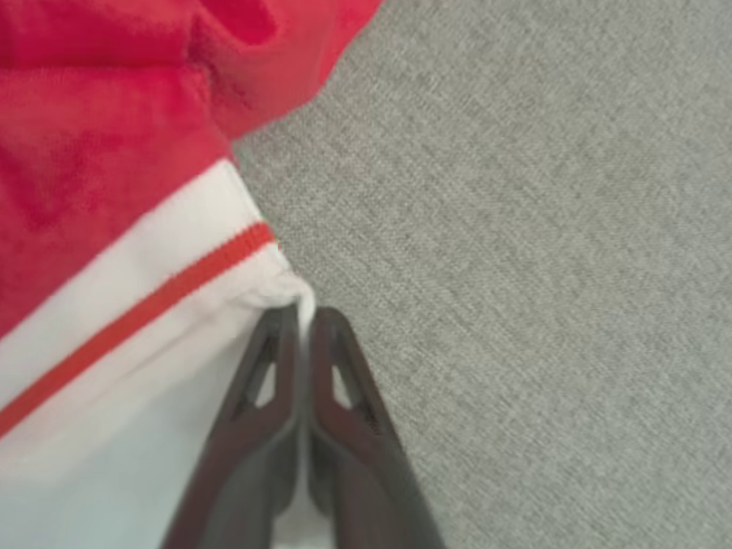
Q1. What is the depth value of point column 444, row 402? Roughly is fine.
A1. around 15 cm

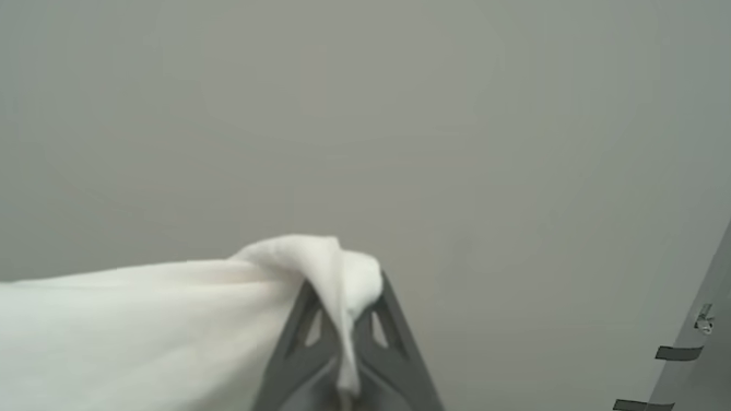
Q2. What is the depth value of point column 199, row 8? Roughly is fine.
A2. around 50 cm

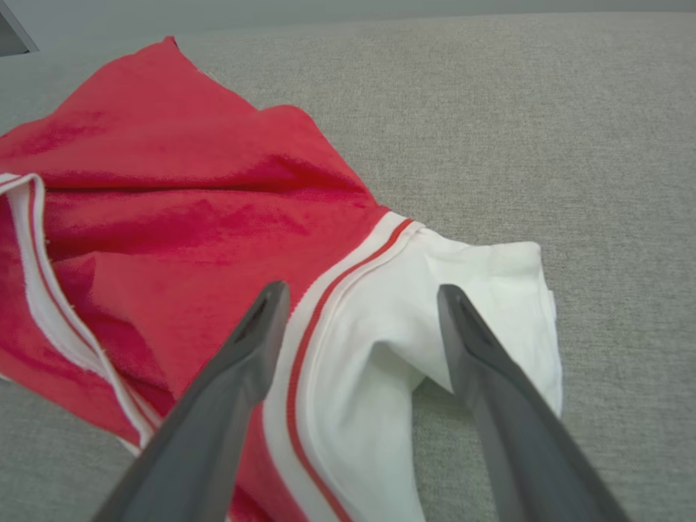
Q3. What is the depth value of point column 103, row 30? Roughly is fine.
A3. around 63 cm

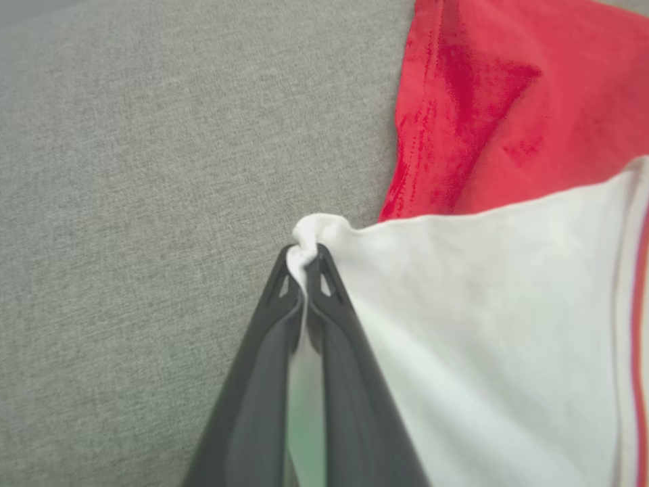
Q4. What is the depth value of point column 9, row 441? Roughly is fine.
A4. around 11 cm

